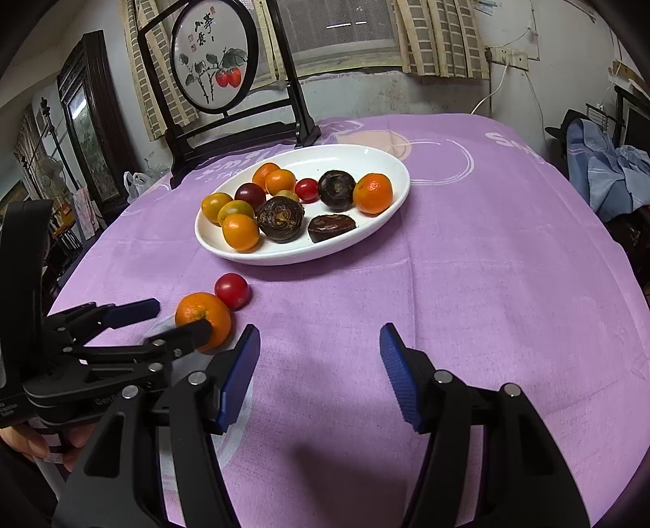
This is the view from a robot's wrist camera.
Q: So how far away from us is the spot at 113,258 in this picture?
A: I'd say 0.327 m.
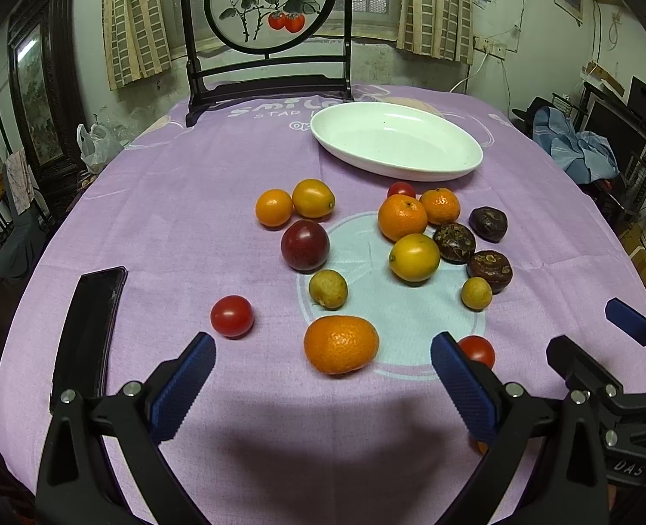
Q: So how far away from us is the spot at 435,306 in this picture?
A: I'd say 0.192 m.
